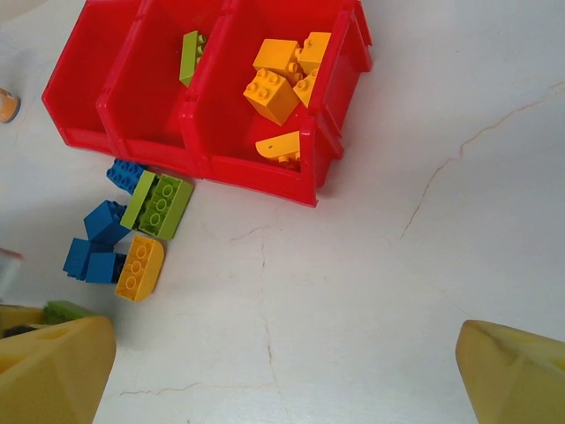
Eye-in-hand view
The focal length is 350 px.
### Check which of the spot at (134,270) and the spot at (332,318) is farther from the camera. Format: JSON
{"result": "spot at (134,270)"}

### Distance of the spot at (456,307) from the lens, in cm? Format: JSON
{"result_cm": 24.4}

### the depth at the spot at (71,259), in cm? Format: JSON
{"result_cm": 38.2}

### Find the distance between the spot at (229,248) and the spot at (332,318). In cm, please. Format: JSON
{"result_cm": 12.0}

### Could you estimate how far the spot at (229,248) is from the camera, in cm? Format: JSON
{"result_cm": 33.7}

